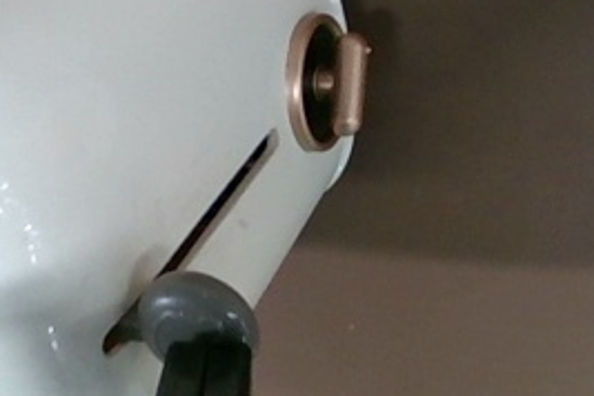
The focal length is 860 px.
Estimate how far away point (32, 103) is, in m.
0.16
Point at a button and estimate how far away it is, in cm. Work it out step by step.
Pixel: (185, 314)
Edge pixels: (184, 271), (193, 342)
Apparent size = √((193 − 184)² + (342 − 271)²) = 72 px
Physical size ≈ 1.3 cm
Distance from the camera = focal length × physical size / apparent size = 860 × 1.3 / 72 = 15.5 cm
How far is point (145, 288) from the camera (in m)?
0.18
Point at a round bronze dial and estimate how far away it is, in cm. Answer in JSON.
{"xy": [330, 85], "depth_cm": 24.6}
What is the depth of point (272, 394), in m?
0.39
